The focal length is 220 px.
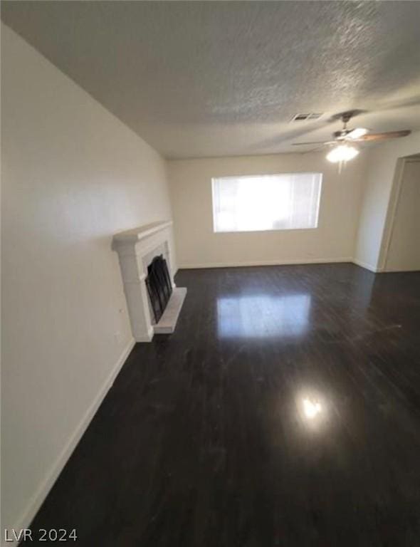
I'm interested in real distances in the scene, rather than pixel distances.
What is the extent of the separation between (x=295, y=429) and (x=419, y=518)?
0.64 m

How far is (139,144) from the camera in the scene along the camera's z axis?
3.07m

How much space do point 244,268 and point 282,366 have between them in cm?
321

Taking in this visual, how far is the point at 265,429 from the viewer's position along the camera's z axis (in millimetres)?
1565

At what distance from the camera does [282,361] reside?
2217mm

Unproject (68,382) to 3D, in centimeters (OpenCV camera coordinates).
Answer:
(-93, 72, 148)

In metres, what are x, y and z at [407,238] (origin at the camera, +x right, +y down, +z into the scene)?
(3.86, -0.67, 4.38)

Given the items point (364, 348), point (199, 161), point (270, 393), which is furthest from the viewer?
point (199, 161)

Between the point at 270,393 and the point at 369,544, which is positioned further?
the point at 270,393

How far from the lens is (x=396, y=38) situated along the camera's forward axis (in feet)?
4.46

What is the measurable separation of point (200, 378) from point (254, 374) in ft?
1.63

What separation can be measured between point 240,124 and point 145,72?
1.50 meters

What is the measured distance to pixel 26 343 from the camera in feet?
3.83

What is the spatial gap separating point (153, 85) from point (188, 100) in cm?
39

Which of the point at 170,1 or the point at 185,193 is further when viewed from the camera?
the point at 185,193

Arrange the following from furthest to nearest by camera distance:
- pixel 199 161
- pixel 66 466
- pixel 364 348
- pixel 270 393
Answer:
1. pixel 199 161
2. pixel 364 348
3. pixel 270 393
4. pixel 66 466

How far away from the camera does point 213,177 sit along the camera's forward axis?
4.86 m

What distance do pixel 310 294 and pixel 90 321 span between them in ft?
10.7

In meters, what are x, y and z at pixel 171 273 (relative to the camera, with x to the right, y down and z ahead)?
(-0.76, -0.01, 4.46)

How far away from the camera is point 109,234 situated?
2.13 m

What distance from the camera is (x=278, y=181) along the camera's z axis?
4934mm

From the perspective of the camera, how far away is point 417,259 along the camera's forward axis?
453cm
